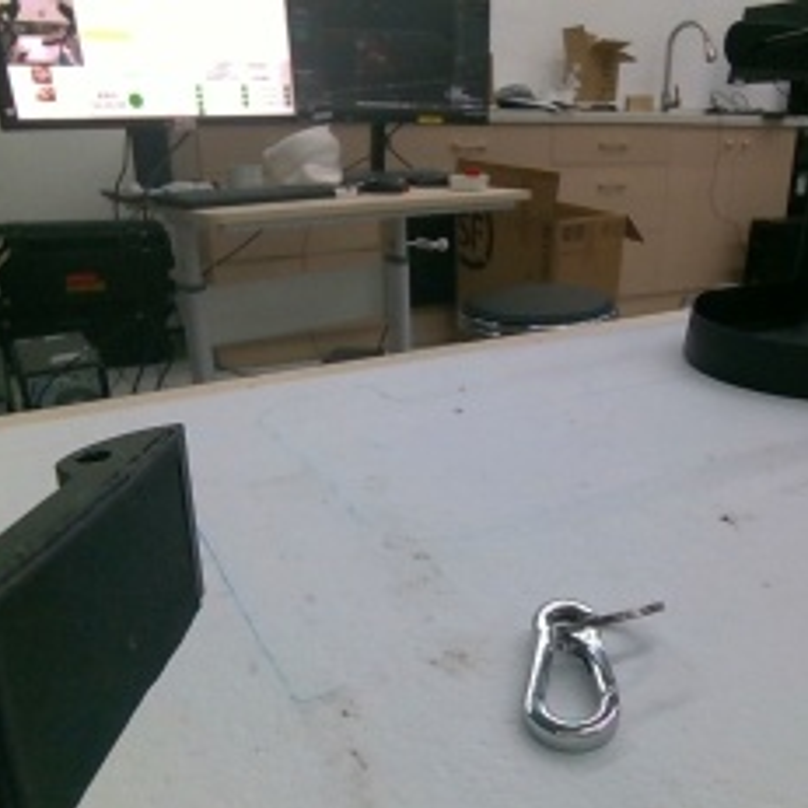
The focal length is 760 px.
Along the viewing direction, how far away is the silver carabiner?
0.212m
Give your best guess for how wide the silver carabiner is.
0.022m
